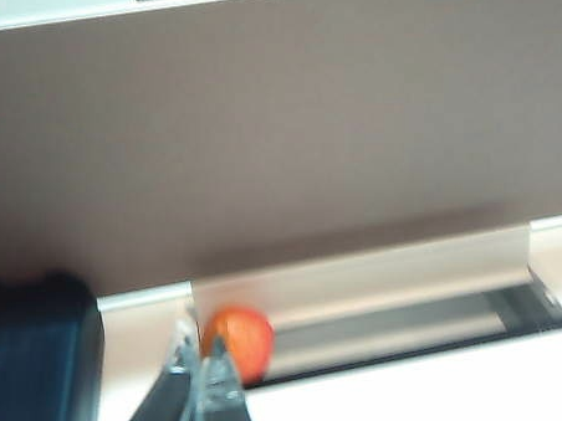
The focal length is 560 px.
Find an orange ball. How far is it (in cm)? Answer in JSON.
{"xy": [244, 342], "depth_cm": 53.0}
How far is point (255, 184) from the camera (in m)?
0.555
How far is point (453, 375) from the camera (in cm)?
52.8
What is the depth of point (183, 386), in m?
0.084
